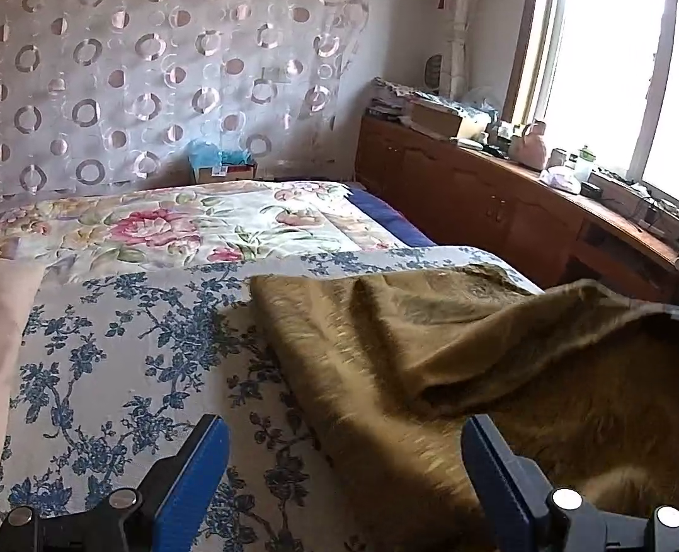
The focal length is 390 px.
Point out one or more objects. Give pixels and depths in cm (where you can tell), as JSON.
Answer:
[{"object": "brown-gold patterned garment", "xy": [417, 355]}, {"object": "wooden cabinet", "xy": [512, 203], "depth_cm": 148.6}, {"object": "flowered quilt", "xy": [178, 225], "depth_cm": 107.9}, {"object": "bed", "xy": [121, 355], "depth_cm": 24.2}]

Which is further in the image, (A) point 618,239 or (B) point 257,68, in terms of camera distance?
(B) point 257,68

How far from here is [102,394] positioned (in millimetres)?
208

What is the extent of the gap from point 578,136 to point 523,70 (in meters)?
0.454

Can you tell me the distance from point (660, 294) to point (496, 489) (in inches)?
53.70

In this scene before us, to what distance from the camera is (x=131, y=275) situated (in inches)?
13.18

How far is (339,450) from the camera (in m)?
0.187

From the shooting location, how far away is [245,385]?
24.1 cm

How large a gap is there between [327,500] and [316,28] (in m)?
2.219

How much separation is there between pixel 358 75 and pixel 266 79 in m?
0.556

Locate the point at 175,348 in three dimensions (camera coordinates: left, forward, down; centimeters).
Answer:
(11.8, 25.8, 5.0)

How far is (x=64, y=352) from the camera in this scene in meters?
0.232

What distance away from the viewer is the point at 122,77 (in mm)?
1502

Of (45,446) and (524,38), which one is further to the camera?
(524,38)

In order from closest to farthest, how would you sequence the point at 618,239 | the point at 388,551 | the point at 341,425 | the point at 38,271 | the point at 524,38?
the point at 388,551, the point at 341,425, the point at 38,271, the point at 618,239, the point at 524,38

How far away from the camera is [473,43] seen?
6.171 feet

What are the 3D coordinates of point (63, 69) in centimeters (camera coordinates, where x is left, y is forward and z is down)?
(129.2, 131.1, -103.6)

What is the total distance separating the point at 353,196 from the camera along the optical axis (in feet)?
5.007
